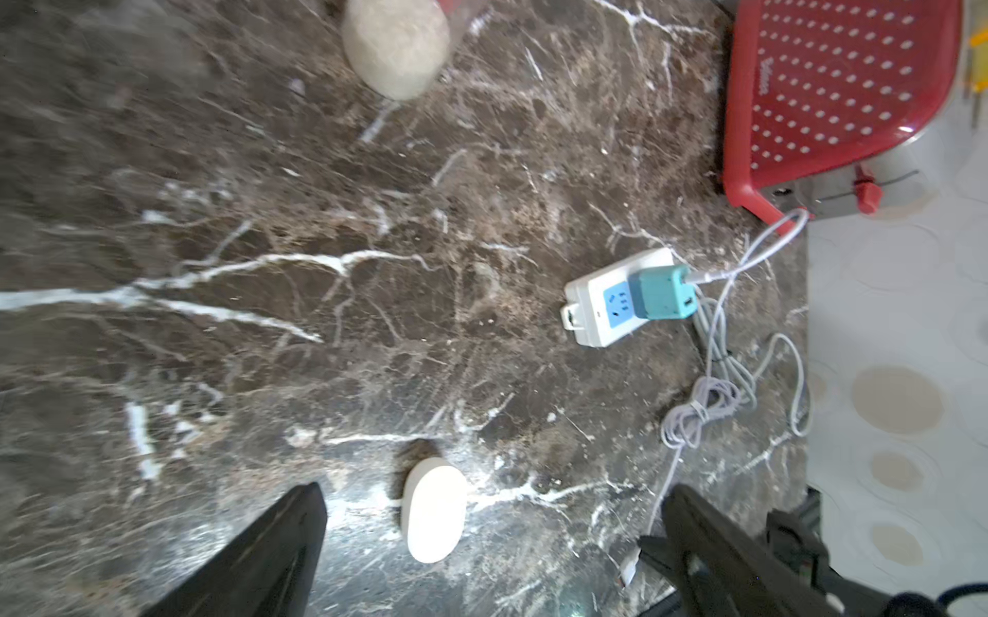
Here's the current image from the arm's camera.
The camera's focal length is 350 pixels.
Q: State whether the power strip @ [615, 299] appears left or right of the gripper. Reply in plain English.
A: Measured against the claw, the power strip @ [615, 299] lies right.
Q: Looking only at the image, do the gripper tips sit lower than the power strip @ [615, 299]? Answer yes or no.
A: Yes.
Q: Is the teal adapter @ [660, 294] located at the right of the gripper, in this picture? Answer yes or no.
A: Yes.
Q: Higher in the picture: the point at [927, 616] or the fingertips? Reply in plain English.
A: In the picture, the fingertips appear higher than the point at [927, 616].
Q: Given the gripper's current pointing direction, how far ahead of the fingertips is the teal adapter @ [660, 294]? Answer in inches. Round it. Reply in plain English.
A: Ignoring sideways offset, the teal adapter @ [660, 294] is ahead of the fingertips along the gripper's pointing direction by 8 in.
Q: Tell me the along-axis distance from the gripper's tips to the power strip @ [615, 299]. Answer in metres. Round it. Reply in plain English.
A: Looking down the gripper's axis, the fingertips are behind the power strip @ [615, 299] by 0.22 m.
